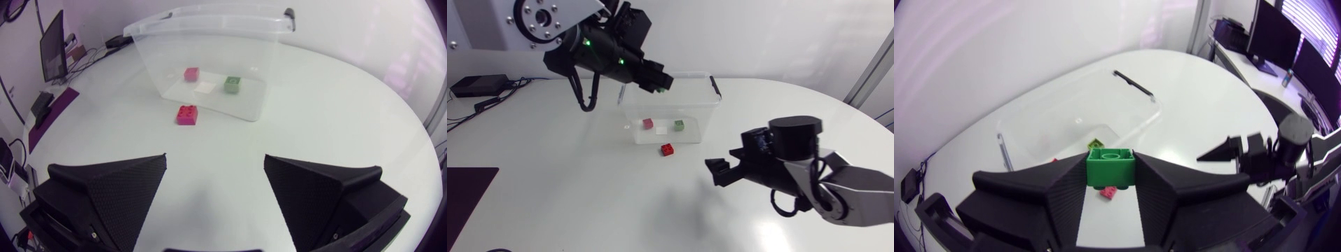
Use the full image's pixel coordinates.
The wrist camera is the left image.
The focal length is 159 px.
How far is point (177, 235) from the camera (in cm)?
15.5
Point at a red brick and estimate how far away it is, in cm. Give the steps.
Position in the image: (186, 115)
Opposite edges: (176, 115), (197, 115)
Span in pixels = 197 - 176 = 21 px
Actual span ≈ 3.7 cm
Distance = focal length * actual span / span in pixels = 159 * 3.7 / 21 = 28.0 cm
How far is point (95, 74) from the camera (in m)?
0.568
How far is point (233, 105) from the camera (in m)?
0.277
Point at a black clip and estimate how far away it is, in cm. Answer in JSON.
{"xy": [289, 13], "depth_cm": 16.7}
